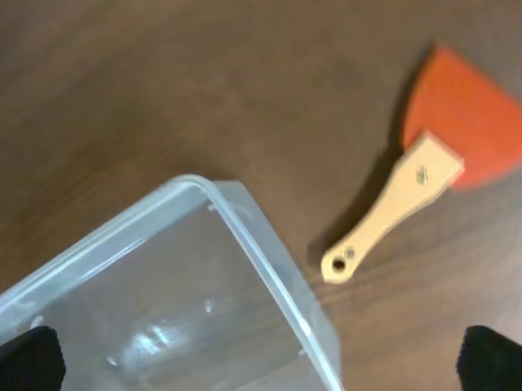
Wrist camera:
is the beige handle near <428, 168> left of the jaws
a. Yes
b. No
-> b.
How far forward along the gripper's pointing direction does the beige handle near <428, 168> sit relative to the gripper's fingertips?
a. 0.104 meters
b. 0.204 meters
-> b.
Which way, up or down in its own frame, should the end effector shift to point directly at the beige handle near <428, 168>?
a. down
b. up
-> a.
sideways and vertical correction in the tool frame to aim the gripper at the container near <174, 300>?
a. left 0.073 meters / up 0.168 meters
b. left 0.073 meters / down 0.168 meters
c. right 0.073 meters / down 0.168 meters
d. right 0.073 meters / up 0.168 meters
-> b.
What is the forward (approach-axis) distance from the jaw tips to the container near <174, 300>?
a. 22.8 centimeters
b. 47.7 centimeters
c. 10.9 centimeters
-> a.
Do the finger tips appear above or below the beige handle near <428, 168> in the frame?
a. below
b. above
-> a.
